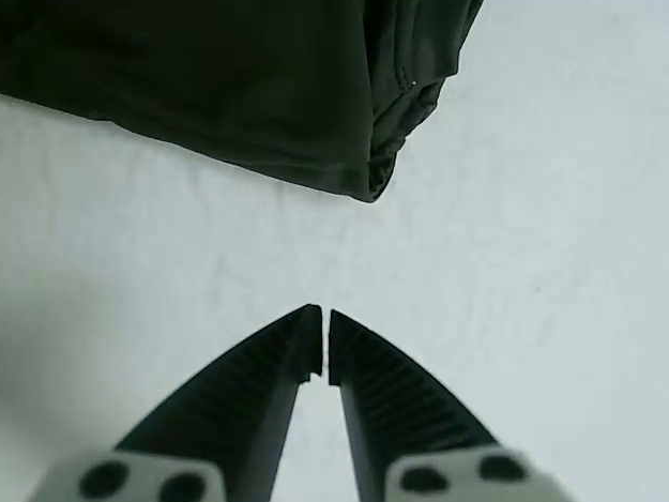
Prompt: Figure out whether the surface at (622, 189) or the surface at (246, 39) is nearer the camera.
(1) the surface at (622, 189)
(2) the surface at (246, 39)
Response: 2

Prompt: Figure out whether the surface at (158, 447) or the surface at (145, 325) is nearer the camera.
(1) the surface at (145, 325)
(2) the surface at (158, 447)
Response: 2

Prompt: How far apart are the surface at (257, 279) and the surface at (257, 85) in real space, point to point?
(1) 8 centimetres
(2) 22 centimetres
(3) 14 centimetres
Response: 1

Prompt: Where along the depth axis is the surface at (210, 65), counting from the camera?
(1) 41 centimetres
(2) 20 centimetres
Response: 2

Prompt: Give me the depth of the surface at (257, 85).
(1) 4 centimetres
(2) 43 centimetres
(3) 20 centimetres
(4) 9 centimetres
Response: 3

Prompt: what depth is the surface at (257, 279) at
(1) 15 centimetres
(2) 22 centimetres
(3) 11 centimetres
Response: 2

